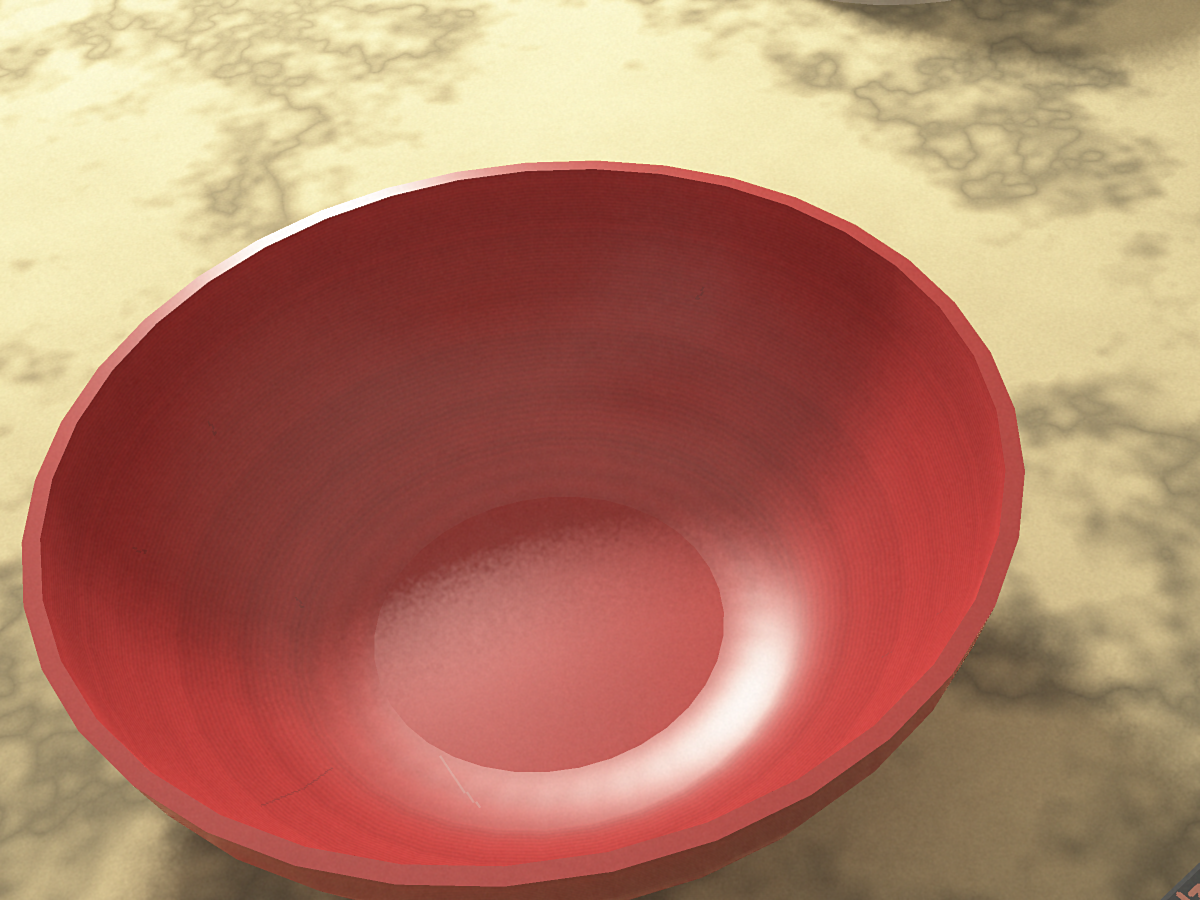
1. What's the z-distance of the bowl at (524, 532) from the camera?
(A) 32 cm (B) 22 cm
(A)
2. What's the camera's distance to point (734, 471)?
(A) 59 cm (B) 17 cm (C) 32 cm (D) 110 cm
(C)
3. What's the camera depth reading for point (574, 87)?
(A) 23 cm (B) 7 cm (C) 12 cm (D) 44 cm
(D)
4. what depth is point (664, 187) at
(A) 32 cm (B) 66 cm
(A)
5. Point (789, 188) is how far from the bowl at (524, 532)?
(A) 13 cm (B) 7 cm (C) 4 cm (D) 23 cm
(A)
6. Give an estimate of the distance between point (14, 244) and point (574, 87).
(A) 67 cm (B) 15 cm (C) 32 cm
(B)
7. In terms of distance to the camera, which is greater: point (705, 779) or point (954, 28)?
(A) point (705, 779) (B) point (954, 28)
(B)
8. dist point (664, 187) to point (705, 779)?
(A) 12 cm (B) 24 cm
(A)
